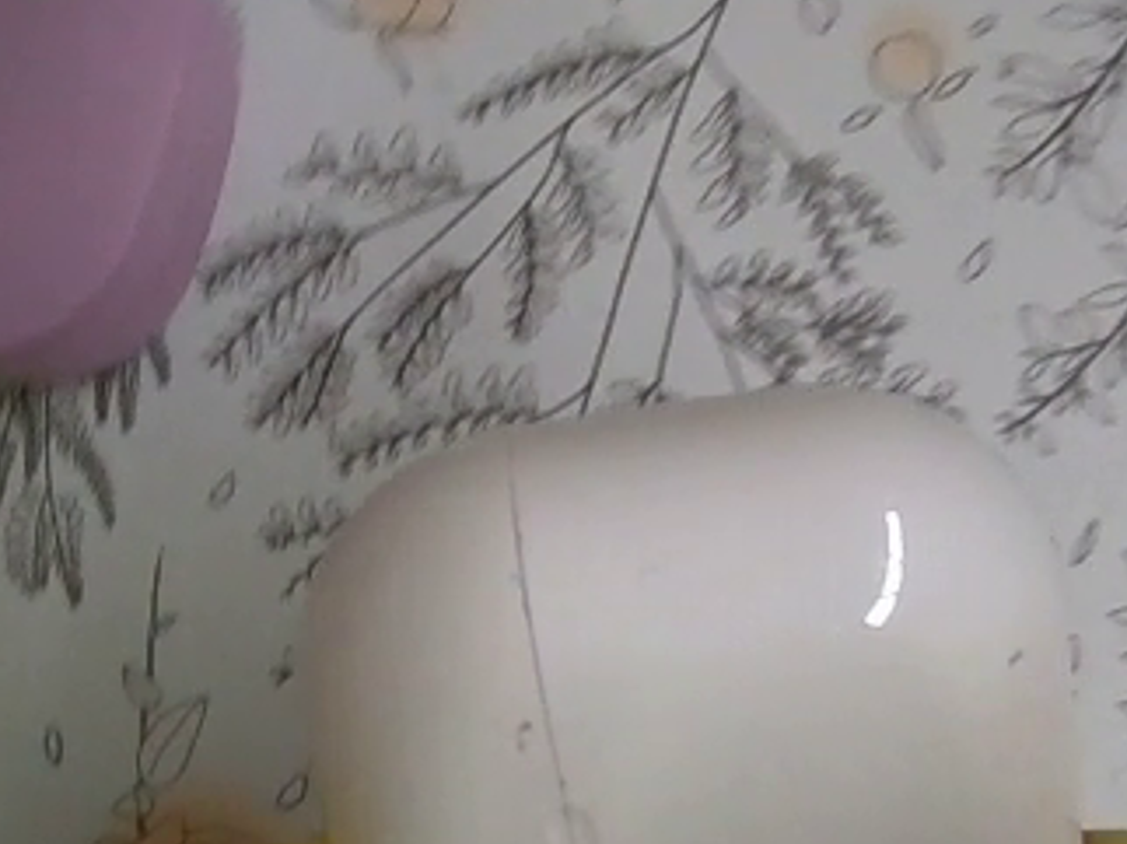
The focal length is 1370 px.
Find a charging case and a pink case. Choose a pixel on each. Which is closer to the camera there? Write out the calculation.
Charging case: pixel (694, 747), depth ≈ 7.0 cm
Pink case: pixel (26, 131), depth ≈ 15.3 cm
Comparison: 7.0 < 15.3
Answer: charging case
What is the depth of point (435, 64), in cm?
18.0
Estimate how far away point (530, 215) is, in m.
0.18
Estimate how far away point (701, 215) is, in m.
0.17
